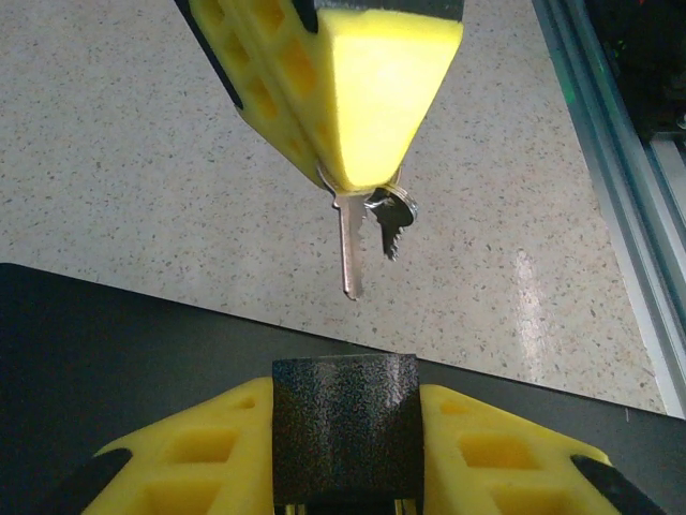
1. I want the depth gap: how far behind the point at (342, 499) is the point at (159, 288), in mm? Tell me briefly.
228 mm behind.
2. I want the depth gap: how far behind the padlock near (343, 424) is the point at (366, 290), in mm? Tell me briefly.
224 mm behind.
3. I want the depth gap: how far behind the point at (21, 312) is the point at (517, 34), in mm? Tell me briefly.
217 mm behind.
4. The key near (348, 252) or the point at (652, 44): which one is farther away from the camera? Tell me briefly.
Farther: the point at (652, 44)
